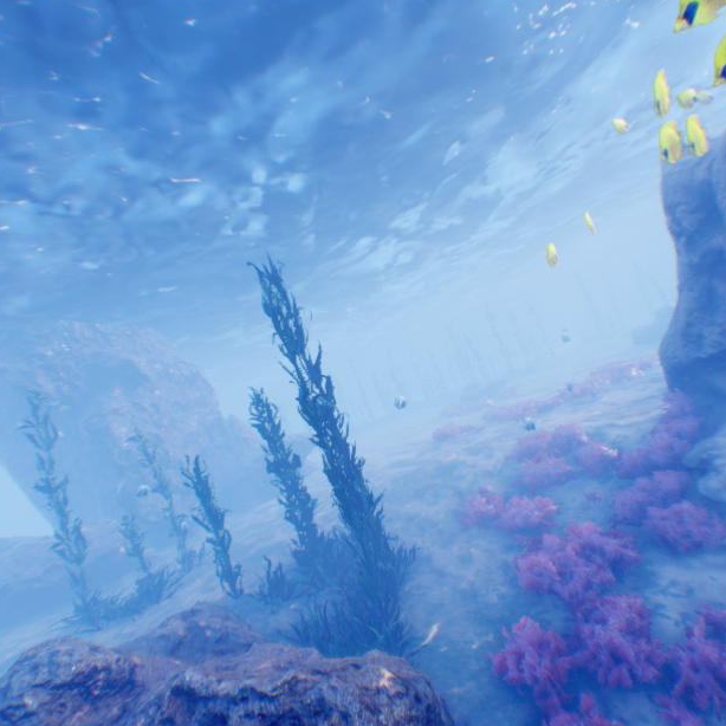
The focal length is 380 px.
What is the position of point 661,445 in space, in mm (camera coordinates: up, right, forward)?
(-2124, 7681, 9658)

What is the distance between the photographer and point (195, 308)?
24320mm

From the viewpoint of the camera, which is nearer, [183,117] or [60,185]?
[183,117]

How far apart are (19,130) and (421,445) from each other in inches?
770

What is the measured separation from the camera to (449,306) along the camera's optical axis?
6395 cm

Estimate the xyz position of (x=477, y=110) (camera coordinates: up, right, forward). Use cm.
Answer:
(996, 451, 1507)

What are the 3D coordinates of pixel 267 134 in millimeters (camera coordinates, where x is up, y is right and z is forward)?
(7384, -3077, 12355)

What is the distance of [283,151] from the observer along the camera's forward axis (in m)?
13.4

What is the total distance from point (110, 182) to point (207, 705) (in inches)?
538

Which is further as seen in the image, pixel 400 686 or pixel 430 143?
pixel 430 143

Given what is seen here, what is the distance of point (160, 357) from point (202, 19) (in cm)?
1948

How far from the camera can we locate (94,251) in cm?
1499

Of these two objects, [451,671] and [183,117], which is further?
[183,117]

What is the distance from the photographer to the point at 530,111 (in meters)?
16.5

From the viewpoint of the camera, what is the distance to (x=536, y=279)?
230ft

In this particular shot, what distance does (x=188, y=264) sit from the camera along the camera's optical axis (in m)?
18.6

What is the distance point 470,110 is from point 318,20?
7770 millimetres

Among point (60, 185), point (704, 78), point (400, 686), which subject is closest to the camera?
point (400, 686)

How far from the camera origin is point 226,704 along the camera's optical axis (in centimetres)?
447

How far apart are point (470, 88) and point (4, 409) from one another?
88.6 feet

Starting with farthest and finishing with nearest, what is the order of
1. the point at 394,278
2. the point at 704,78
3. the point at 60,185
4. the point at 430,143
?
the point at 394,278 > the point at 704,78 > the point at 430,143 > the point at 60,185

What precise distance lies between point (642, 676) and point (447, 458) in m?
10.8

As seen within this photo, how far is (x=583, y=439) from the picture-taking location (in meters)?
12.5
